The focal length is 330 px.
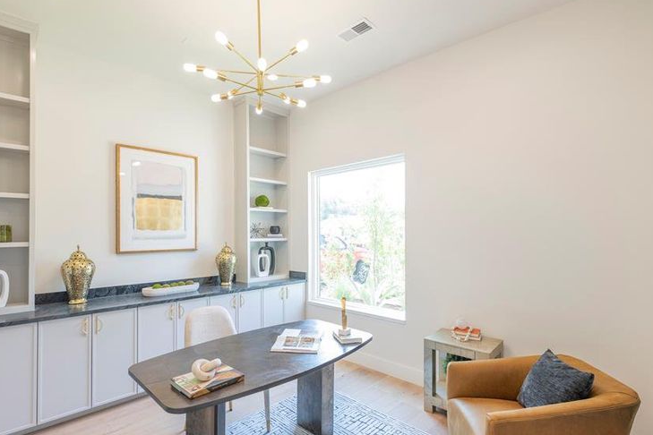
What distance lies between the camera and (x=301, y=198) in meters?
4.23

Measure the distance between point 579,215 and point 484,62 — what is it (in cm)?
142

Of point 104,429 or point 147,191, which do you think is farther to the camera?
point 147,191

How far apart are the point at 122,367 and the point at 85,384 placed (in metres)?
0.27

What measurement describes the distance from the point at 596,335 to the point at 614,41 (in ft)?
6.37

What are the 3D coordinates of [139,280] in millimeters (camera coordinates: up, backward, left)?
(-655, -3231, 1933)

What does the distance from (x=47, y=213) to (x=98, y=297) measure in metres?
0.86

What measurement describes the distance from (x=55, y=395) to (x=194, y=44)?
118 inches

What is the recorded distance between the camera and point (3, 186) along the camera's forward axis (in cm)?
250

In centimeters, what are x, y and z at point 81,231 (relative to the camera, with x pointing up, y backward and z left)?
(-13, -288, 226)

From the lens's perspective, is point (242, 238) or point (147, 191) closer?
point (147, 191)

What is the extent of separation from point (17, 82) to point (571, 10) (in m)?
4.28

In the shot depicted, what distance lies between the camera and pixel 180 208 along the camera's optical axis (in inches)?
141

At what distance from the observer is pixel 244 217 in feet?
13.0

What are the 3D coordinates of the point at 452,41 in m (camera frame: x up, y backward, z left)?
(1.51, -2.96, -1.08)

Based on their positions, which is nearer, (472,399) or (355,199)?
(472,399)

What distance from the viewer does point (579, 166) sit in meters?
2.38

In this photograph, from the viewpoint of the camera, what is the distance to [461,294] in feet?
9.44

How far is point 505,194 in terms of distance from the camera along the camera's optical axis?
268cm

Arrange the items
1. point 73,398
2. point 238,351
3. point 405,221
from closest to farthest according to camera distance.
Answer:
point 238,351 < point 73,398 < point 405,221

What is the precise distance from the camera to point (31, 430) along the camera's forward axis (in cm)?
219

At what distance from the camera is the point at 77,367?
2379 millimetres

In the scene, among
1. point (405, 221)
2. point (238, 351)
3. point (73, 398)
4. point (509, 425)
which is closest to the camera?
point (509, 425)
